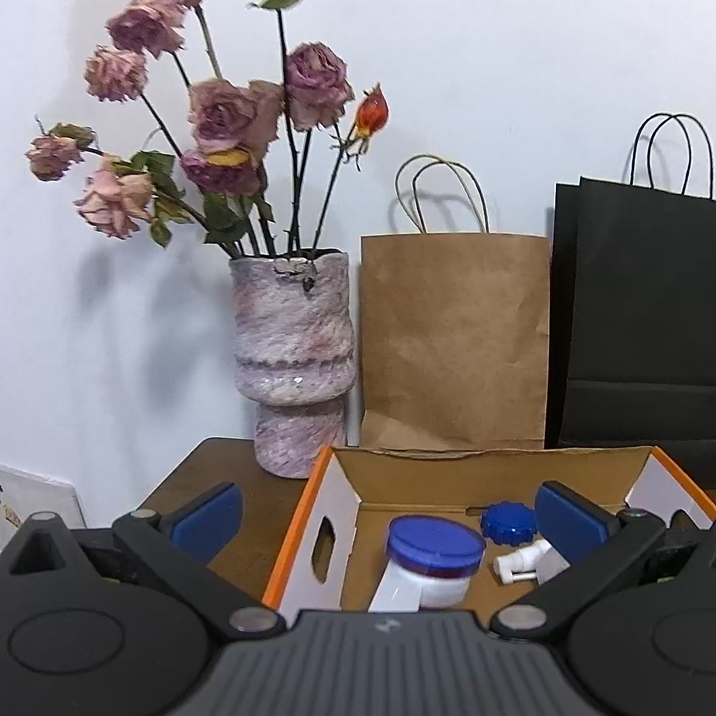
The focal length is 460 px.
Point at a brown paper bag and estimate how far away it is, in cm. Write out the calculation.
Pixel: (455, 309)
Endpoints: (360, 301), (548, 303)
Apparent size = √((548 − 360)² + (303 − 301)²) = 188 px
Real size ≈ 20.4 cm
Distance = focal length × real size ÷ apparent size = 460 × 20.4 ÷ 188 = 49.9 cm
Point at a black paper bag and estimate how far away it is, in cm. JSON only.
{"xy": [660, 282], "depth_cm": 39.2}
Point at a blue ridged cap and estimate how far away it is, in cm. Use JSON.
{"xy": [506, 524], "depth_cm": 38.0}
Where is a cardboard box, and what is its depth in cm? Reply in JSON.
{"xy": [356, 490], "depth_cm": 42.9}
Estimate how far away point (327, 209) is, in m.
0.510
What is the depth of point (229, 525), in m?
0.124
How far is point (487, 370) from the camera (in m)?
0.467
